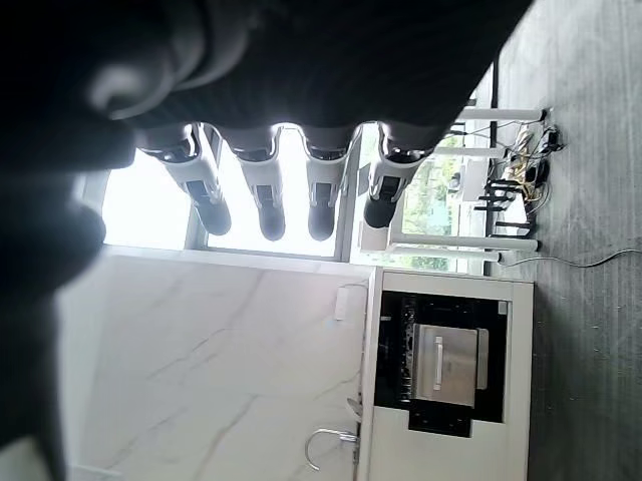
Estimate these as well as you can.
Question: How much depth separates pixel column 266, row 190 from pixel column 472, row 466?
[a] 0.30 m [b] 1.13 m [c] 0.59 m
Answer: b

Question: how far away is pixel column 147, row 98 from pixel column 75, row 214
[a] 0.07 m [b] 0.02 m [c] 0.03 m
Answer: c

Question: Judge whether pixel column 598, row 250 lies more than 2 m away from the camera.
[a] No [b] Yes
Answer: a

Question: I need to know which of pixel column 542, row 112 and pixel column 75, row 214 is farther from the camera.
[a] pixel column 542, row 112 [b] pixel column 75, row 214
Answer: a

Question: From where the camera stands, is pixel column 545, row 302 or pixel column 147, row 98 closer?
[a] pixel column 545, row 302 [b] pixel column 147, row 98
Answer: b

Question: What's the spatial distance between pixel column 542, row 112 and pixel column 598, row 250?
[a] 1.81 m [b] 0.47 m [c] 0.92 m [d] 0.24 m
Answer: c

